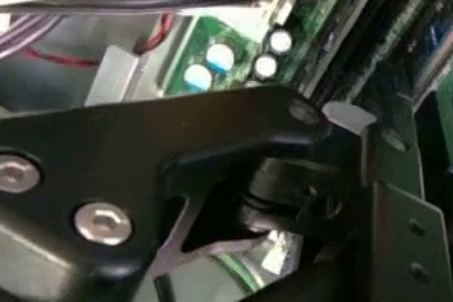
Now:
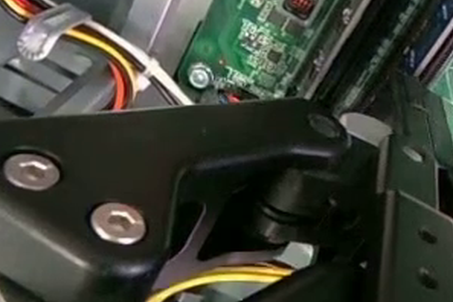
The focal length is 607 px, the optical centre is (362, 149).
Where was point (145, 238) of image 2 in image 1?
on the gripper
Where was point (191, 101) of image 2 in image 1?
hidden
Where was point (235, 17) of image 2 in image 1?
hidden
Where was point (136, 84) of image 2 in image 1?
hidden
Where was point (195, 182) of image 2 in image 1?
on the gripper
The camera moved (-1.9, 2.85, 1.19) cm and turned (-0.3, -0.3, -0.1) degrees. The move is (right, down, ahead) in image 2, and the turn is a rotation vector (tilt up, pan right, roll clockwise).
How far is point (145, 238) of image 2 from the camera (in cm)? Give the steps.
In image 1: it moves with the camera, so can't triangulate
Depth by eye ≈ 7.4 cm
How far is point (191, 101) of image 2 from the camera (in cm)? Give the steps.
In image 1: hidden, so can't triangulate
Depth by eye ≈ 18.5 cm
